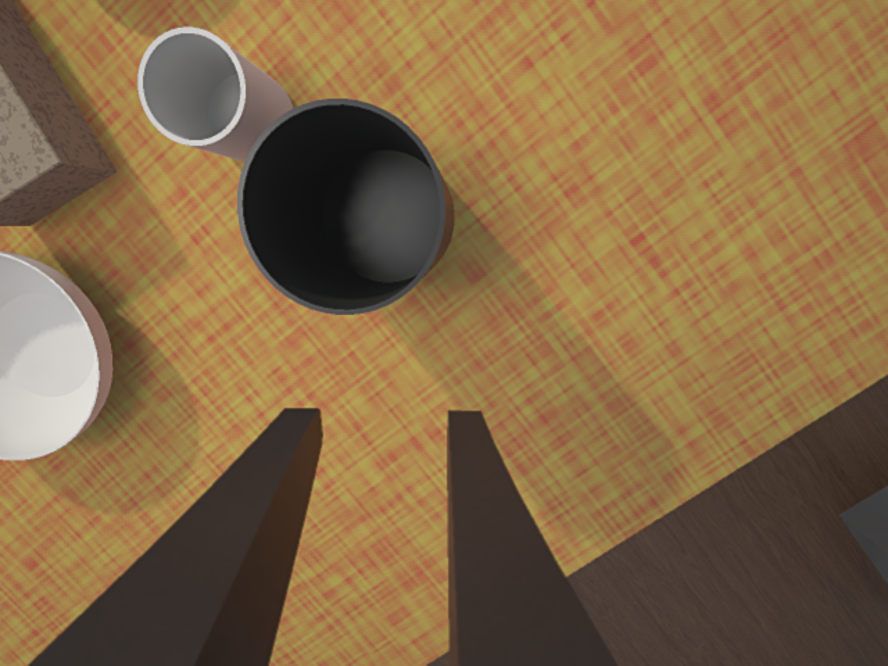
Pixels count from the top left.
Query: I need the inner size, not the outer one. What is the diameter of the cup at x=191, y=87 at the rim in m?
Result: 0.05 m
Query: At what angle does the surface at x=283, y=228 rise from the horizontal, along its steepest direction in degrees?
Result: 90°
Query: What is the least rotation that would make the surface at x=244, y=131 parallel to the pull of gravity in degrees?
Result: 0°
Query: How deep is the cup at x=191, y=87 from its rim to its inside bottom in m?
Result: 0.06 m
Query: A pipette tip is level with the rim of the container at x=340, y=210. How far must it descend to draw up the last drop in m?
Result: 0.11 m
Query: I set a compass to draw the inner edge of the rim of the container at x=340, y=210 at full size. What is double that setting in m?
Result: 0.08 m
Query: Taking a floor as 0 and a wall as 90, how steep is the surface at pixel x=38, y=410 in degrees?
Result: 30°
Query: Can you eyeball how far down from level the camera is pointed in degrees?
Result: 78°
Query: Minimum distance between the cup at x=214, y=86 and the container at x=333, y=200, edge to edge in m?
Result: 0.03 m
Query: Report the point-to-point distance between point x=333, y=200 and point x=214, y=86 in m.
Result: 0.09 m
